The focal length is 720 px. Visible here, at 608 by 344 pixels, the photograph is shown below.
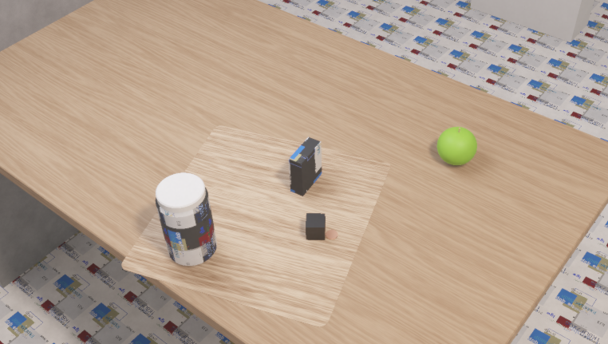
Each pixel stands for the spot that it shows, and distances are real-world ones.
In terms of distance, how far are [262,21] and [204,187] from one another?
2.460ft

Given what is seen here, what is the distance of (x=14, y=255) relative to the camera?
2.08 metres

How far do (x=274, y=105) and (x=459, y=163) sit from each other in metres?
0.42

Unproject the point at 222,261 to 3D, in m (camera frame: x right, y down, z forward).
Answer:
(-0.143, 0.156, 1.258)

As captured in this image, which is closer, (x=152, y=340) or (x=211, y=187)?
(x=211, y=187)

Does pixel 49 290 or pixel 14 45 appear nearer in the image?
pixel 14 45

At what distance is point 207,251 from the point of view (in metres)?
1.24

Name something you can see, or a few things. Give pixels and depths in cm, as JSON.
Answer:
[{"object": "cube", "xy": [315, 227], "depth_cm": 126.3}, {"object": "jar", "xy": [186, 219], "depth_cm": 116.5}, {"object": "box", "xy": [305, 166], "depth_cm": 132.3}]

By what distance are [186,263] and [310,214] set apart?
0.23 meters

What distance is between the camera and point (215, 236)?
1.26 m

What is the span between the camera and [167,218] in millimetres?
1167

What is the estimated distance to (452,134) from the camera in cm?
137.4

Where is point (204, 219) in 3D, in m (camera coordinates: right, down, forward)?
(-0.164, 0.078, 1.192)

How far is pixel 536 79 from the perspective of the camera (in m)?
2.71

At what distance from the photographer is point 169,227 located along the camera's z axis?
46.57 inches

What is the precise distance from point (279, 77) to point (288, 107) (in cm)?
10.9

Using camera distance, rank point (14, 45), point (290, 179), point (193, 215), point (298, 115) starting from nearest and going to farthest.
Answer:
point (193, 215) → point (290, 179) → point (298, 115) → point (14, 45)

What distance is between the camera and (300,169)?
51.80 inches
